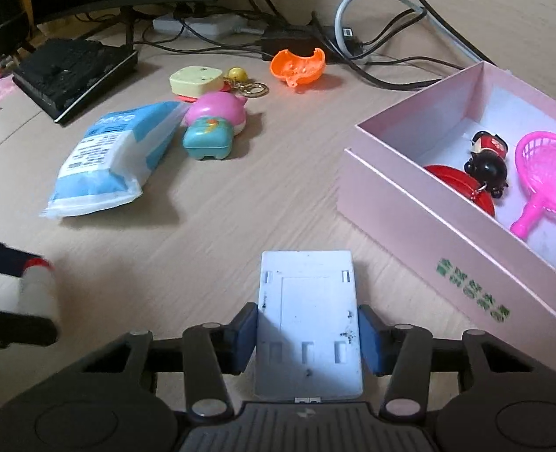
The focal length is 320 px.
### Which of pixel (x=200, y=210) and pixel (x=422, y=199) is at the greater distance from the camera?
pixel (x=200, y=210)

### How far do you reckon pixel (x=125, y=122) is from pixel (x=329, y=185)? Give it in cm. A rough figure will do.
16

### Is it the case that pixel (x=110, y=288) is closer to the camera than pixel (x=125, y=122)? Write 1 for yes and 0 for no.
1

